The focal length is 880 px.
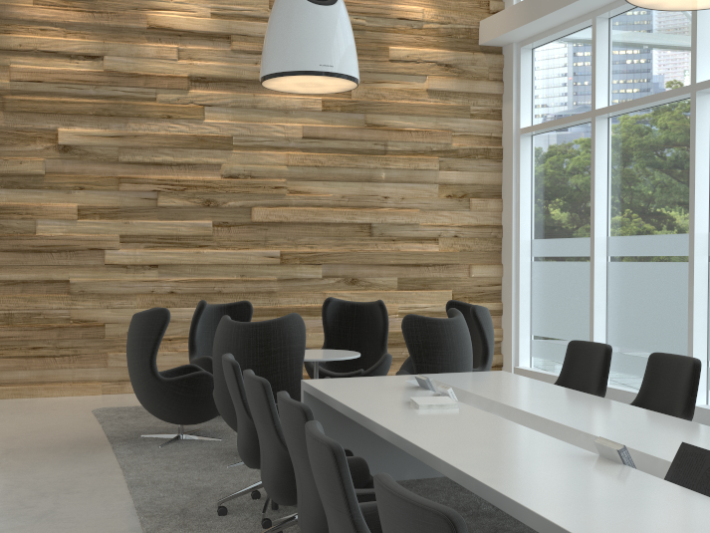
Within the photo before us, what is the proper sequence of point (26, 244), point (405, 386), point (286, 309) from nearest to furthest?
point (405, 386), point (26, 244), point (286, 309)

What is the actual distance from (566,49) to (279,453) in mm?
7687

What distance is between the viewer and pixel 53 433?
793cm

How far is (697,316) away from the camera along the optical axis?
8253mm

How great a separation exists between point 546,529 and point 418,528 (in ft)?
2.59

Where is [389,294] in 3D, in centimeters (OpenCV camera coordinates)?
(44, 35, 1104)

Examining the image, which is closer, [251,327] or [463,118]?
[251,327]

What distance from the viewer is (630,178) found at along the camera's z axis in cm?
939

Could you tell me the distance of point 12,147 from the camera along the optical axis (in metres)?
9.97

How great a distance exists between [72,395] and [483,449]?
7426 millimetres

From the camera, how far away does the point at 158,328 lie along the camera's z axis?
7.21 meters

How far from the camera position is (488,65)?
11336 millimetres

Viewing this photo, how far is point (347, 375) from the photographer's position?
8607 mm

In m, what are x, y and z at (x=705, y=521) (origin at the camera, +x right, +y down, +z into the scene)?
(1.08, 0.79, 2.67)

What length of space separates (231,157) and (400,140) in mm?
2107

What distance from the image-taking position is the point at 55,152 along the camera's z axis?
33.1 ft

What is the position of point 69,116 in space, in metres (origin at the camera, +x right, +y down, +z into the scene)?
(-3.21, -1.69, 10.11)

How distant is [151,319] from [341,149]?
14.3 ft

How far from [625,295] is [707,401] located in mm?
1583

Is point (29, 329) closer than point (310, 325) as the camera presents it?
Yes

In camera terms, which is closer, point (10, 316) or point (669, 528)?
point (669, 528)

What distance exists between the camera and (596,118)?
9.72m

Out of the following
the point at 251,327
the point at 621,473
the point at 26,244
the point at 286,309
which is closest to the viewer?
the point at 621,473
